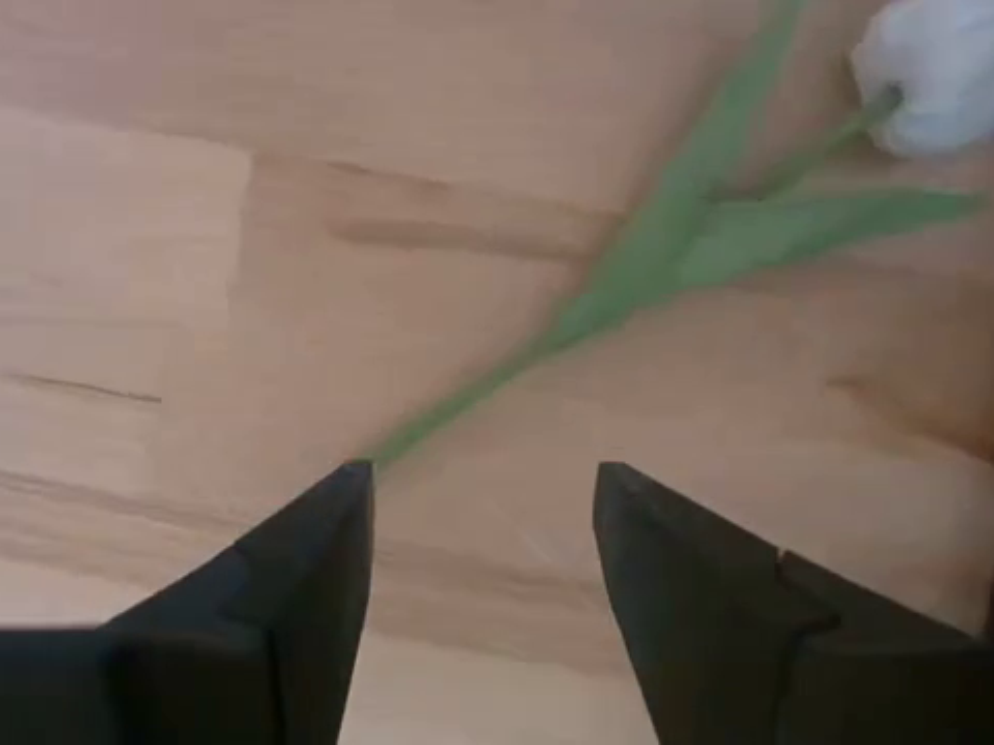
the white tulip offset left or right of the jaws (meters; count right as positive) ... 0.110
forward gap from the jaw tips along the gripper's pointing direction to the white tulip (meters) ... 0.064
